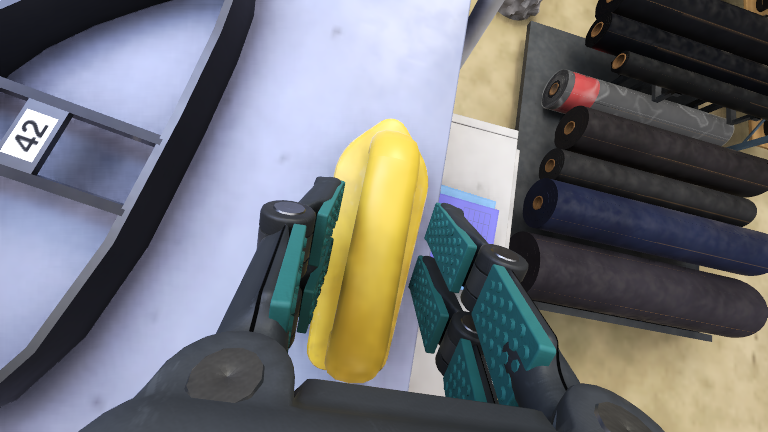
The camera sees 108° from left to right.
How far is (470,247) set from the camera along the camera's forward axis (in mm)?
97

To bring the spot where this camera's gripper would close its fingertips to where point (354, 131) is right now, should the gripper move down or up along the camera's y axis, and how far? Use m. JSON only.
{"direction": "up", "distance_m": 0.084}

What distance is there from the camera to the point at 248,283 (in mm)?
58

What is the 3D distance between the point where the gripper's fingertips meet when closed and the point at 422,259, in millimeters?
27

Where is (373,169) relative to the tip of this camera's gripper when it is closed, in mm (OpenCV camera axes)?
(-3, -39, 6)

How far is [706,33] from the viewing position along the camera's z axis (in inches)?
60.18

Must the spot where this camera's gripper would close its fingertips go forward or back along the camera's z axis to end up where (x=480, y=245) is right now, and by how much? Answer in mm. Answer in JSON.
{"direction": "back", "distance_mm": 26}

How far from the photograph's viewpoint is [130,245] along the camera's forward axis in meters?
0.172

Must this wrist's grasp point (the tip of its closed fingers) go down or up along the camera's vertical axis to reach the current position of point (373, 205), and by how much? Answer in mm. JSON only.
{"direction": "up", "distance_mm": 22}

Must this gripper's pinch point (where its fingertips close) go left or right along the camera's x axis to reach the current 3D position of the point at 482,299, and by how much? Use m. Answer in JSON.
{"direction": "right", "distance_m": 0.032}

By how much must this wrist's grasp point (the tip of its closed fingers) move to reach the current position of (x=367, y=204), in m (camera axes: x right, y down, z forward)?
(-0.006, -0.023, 0.003)

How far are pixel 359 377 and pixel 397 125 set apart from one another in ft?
0.486

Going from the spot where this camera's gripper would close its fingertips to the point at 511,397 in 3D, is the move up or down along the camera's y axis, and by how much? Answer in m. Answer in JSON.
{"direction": "down", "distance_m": 0.022}

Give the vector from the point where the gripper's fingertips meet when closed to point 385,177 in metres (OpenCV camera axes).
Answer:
(0.002, -0.035, 0.005)

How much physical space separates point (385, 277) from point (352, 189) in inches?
2.80

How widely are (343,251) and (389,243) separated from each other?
5.2cm

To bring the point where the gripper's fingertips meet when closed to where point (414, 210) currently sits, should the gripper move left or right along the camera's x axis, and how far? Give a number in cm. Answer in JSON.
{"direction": "right", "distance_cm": 2.1}

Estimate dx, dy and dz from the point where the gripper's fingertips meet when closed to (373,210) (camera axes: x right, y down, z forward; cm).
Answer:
(-0.3, -2.0, 0.2)

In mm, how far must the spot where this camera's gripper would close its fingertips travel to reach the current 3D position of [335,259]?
51

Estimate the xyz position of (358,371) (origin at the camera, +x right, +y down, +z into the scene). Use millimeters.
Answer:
(-11, 68, 123)
